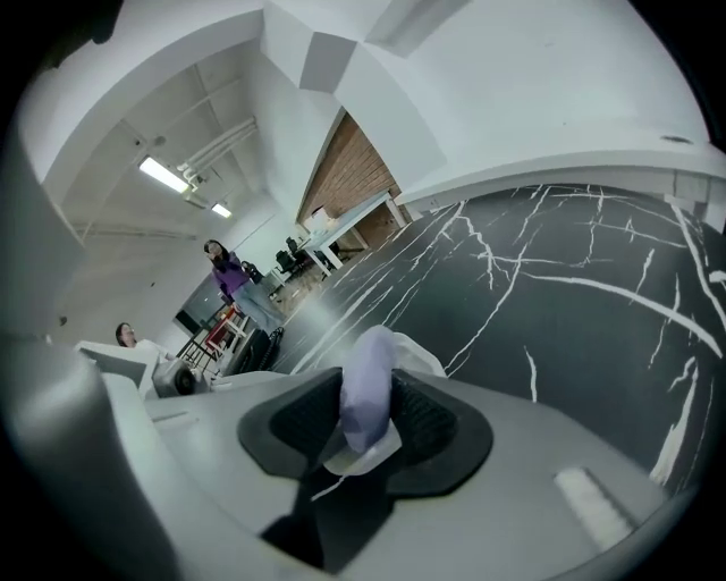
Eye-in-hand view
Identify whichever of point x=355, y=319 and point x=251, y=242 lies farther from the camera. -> Looking at point x=355, y=319 and point x=251, y=242, the one further back is point x=251, y=242.
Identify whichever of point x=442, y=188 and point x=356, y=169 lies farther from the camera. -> Looking at point x=442, y=188 and point x=356, y=169, the one further back is point x=356, y=169.
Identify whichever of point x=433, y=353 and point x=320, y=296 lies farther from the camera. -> Looking at point x=433, y=353 and point x=320, y=296, the one further back is point x=320, y=296.
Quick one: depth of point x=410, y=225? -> Looking through the camera, point x=410, y=225 is about 41.0 cm away.
